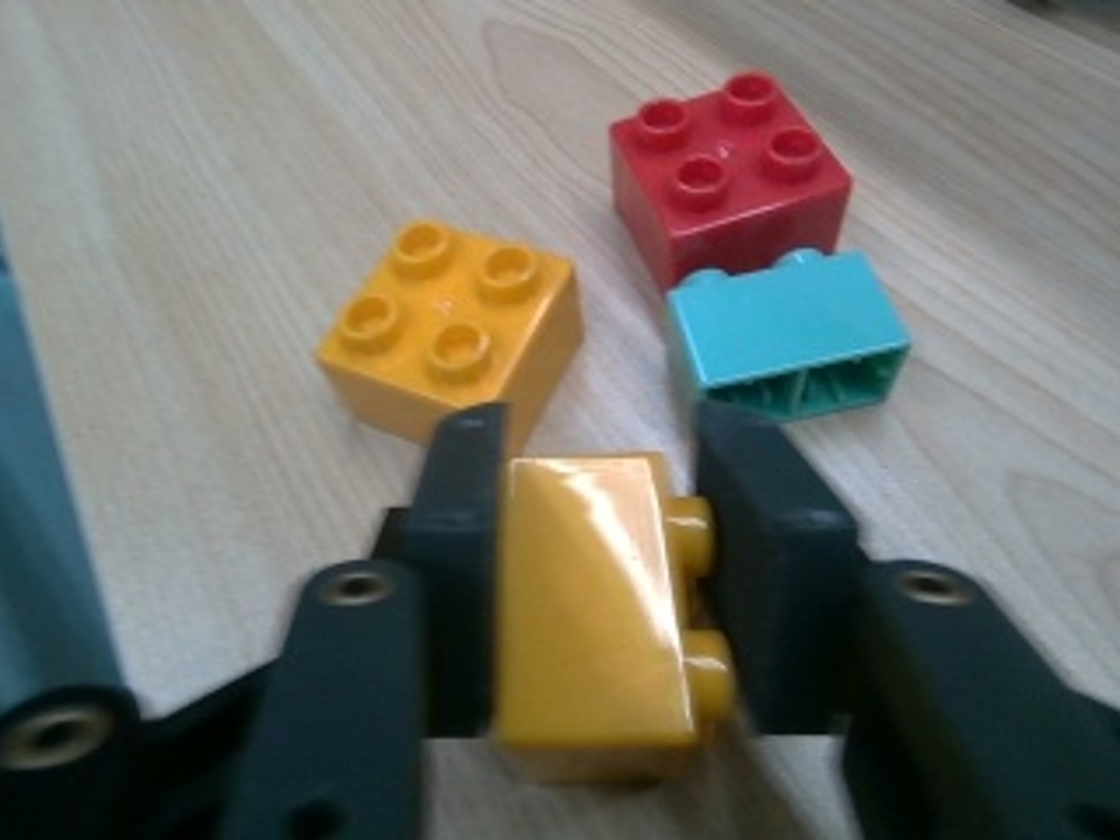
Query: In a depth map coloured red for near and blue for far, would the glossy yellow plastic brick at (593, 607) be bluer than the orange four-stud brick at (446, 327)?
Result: no
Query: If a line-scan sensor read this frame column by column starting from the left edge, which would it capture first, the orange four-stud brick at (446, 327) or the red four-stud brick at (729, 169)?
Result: the orange four-stud brick
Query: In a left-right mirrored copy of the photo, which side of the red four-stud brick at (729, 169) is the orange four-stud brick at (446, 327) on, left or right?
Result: right
